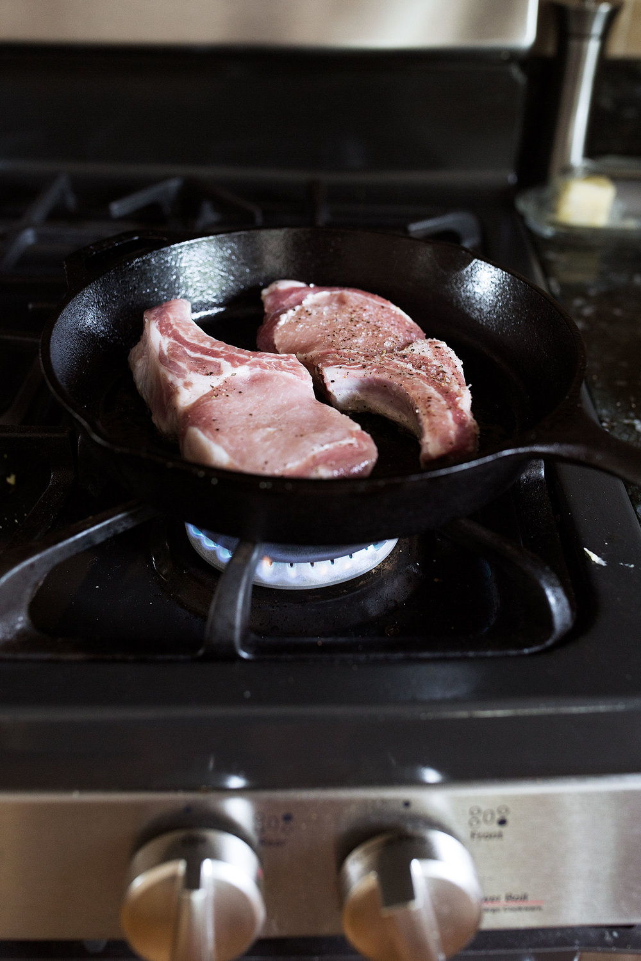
Is the skillet handle at (109, 255) more in the foreground than the burner cap?
(A) Yes (B) No
(B) No
Is the rib bone in pork chop at (240, 403) more in the foreground than the skillet rim?
(A) Yes (B) No
(B) No
Is the surface at (531, 339) more in the foreground than the surface at (43, 779)?
(A) No (B) Yes
(A) No
